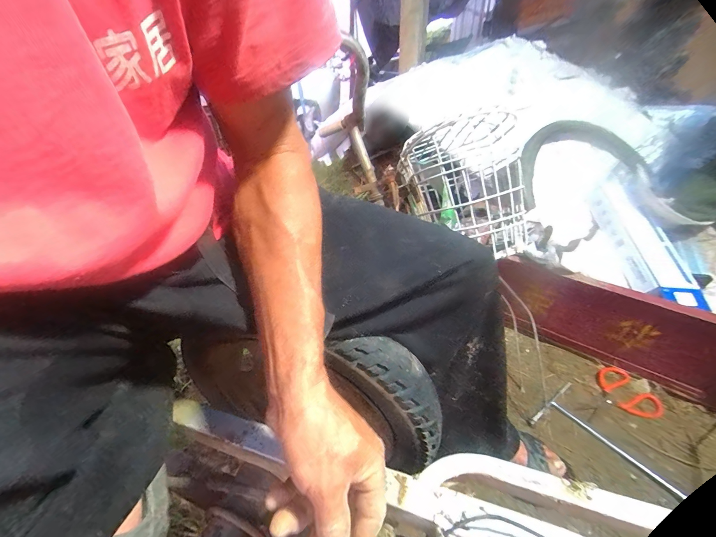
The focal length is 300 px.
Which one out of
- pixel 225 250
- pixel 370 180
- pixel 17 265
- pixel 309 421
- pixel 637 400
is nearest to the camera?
pixel 17 265

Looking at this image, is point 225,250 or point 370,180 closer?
point 225,250

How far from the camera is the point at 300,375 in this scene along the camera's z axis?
0.776 feet

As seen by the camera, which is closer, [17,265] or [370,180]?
[17,265]

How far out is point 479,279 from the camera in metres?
0.383

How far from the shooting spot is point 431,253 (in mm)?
379

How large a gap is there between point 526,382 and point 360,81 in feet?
2.750

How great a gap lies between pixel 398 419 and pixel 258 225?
28.7cm

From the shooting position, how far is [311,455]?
21.3cm

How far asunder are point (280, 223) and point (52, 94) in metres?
0.169

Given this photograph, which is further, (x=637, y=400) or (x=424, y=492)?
(x=637, y=400)

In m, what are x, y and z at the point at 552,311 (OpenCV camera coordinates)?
(0.562, 0.126, 0.880)

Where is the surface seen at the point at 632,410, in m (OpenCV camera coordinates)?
(0.688, 0.355, 0.762)

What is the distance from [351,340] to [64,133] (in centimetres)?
29.4

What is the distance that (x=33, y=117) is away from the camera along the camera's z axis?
114 mm

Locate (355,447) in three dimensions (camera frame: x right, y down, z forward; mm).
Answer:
(-2, 133, 225)

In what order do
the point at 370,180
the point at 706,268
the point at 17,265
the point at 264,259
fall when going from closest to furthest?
the point at 17,265 < the point at 264,259 < the point at 370,180 < the point at 706,268

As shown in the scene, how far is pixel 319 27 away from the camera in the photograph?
21.5 cm

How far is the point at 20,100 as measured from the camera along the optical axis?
11.0cm

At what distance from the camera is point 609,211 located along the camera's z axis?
855 mm

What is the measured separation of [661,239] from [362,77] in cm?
88.8

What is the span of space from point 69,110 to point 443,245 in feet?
1.145

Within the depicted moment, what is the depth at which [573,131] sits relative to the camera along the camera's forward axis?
1.157 m
